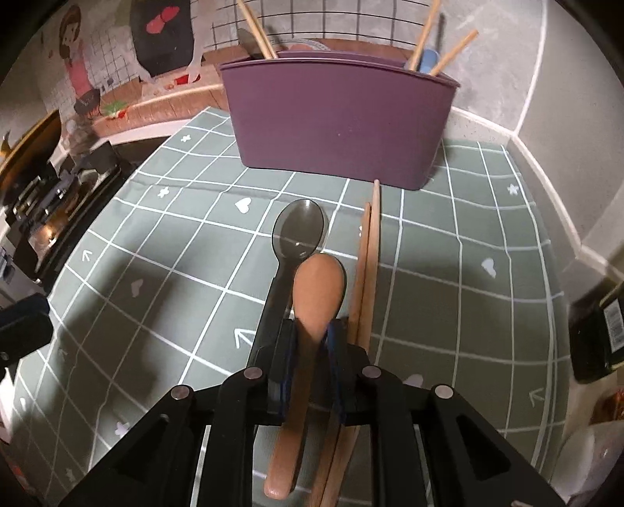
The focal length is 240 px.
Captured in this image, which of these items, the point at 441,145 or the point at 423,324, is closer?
the point at 423,324

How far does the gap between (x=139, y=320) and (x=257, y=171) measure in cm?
16.7

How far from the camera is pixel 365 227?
16.5 centimetres

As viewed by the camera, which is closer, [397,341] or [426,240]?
[397,341]

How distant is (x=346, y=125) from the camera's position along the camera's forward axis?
0.160m

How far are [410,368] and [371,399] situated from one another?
0.059 metres

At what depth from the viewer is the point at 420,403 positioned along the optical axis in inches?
2.52

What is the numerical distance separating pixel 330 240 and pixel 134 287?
0.502 ft

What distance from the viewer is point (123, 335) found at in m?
0.125

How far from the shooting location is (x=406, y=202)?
0.611ft

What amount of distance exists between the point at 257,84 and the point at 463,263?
20.5cm

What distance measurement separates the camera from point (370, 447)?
0.304 feet

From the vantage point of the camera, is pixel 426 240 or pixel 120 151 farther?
pixel 120 151

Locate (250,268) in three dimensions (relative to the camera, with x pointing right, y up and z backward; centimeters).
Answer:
(-3.9, -0.2, -15.4)

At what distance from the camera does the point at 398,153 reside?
16.9 cm

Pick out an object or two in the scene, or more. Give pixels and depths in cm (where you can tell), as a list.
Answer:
- dark spoon (298, 230): 16.6 cm
- purple utensil holder (339, 117): 15.6 cm
- dark box (601, 335)
- wooden spoon (318, 293): 13.1 cm

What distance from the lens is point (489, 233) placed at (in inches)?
6.39

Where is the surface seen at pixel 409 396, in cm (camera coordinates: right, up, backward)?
(3.3, -4.5, -6.8)
